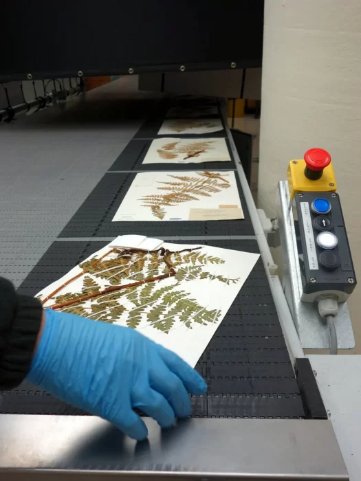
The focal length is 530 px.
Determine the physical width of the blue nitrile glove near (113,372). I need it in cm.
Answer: 10.1cm
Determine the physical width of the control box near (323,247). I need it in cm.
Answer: 7.3cm
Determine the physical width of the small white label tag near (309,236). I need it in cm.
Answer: 1.3cm
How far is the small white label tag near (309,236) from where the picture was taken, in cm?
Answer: About 78.3cm.
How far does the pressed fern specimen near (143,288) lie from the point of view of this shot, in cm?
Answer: Maybe 80.6cm.
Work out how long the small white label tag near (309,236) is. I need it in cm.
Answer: 10.2cm end to end.
